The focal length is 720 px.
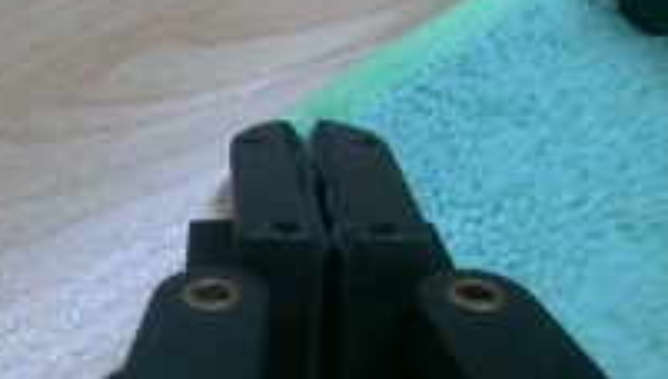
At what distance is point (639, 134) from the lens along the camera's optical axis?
0.436 ft

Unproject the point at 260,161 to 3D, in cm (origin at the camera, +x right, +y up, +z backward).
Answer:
(-1.0, 0.4, -9.7)

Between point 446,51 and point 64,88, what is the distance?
6.6 centimetres

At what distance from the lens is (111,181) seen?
4.46 inches

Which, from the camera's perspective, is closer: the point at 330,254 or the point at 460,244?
the point at 330,254

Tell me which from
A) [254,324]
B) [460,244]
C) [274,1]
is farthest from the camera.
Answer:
[274,1]

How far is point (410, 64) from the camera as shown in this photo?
0.124 metres

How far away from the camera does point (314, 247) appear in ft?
0.268

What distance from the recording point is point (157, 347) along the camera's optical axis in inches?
2.59

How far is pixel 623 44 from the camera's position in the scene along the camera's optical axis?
0.141m

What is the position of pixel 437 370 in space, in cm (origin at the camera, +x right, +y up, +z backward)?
(1.0, -1.7, -7.0)

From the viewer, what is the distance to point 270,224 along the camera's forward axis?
0.084m

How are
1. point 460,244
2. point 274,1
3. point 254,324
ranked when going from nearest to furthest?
point 254,324
point 460,244
point 274,1

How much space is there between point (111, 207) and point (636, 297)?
0.082 meters

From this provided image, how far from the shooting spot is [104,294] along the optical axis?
10.5 centimetres

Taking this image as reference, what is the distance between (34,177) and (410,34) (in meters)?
0.067

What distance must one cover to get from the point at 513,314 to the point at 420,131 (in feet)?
0.166

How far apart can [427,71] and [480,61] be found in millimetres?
11

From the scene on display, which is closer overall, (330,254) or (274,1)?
(330,254)

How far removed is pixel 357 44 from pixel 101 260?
6.4 centimetres

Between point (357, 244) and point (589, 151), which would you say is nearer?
point (357, 244)

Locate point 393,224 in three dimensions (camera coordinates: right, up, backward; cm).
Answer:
(0.7, -0.4, -8.3)

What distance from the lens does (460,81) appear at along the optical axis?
12.5 centimetres
